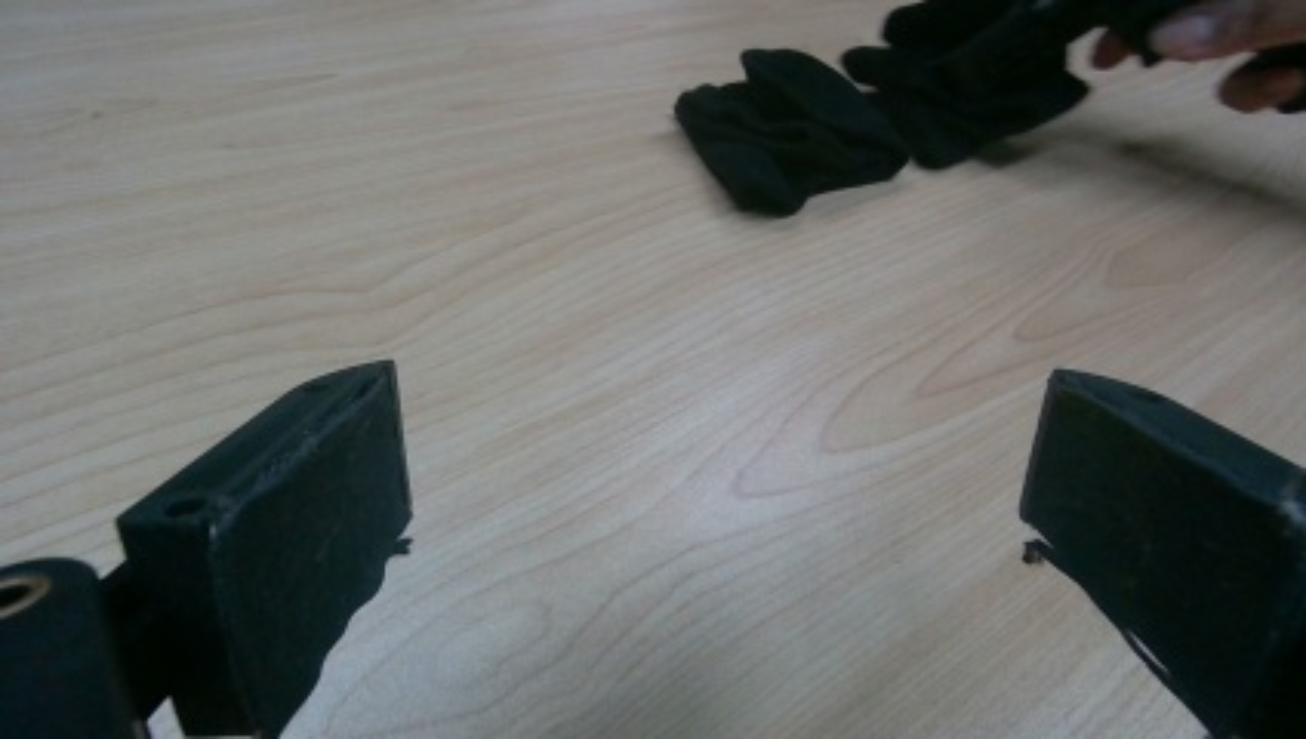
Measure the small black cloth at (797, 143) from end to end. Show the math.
True size ≈ 6.2 cm
Opposite edges: (743, 65), (829, 189)
Size in pixels = √((829 − 743)² + (189 − 65)²) = 151 px
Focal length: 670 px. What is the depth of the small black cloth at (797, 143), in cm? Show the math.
Depth = focal length × true size ÷ size in pixels = 670 × 6.2 ÷ 151 = 27.5 cm
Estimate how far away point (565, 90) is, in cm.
31.8
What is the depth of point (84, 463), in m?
0.155
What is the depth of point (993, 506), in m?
0.169
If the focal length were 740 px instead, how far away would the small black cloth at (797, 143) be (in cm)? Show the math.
Depth = focal length × true size ÷ size in pixels = 740 × 6.2 ÷ 151 = 30.4 cm
